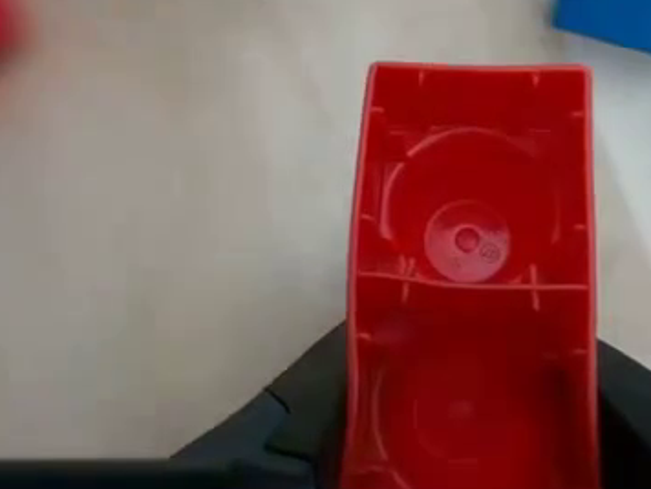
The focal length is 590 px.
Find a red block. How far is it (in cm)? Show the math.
Pixel: (472, 462)
Edges: (350, 309), (594, 312)
Span in pixels = √((594 - 350)² + (312 - 309)²) = 244 px
Real span ≈ 3.1 cm
Distance from the camera = focal length · real span / span in pixels = 590 · 3.1 / 244 = 7.5 cm
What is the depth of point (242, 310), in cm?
15.6
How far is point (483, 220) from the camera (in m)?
0.084
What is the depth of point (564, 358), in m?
0.082
